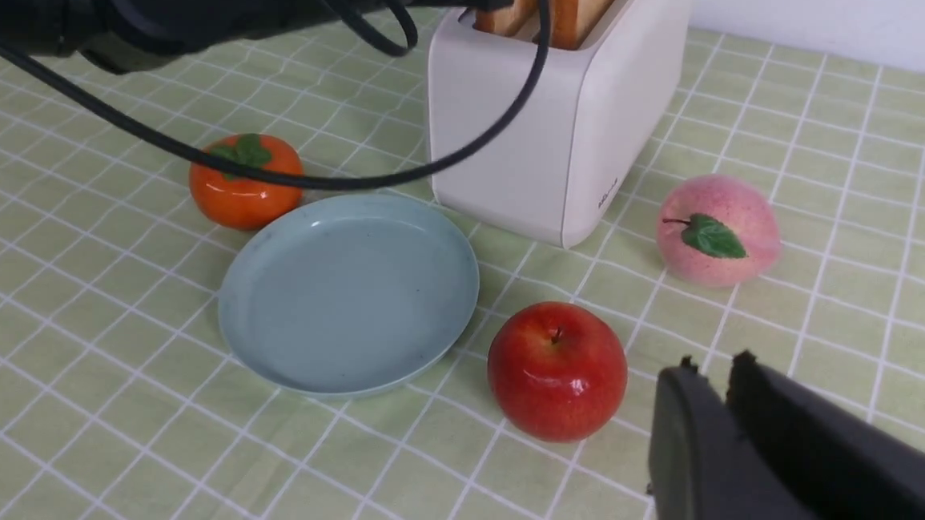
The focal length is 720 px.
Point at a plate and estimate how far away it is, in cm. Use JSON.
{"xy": [350, 290], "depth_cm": 53.9}
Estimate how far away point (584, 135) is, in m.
0.438
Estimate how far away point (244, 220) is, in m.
0.574
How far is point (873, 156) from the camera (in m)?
0.589
